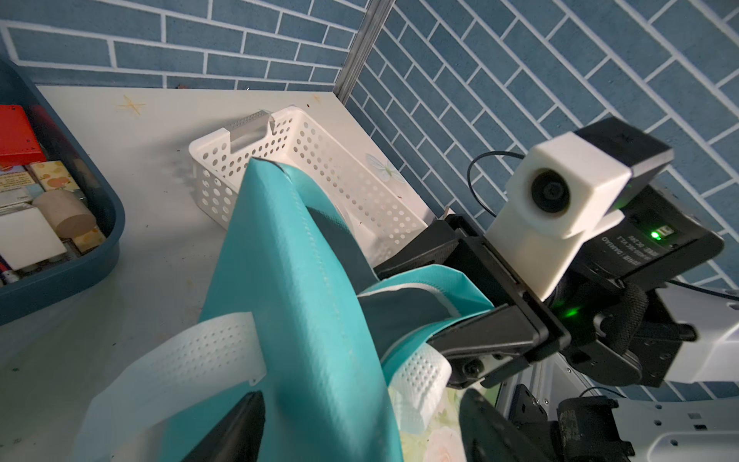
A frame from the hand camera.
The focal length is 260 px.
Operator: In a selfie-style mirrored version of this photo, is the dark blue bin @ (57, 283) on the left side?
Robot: no
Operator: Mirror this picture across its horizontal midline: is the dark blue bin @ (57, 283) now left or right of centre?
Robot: left
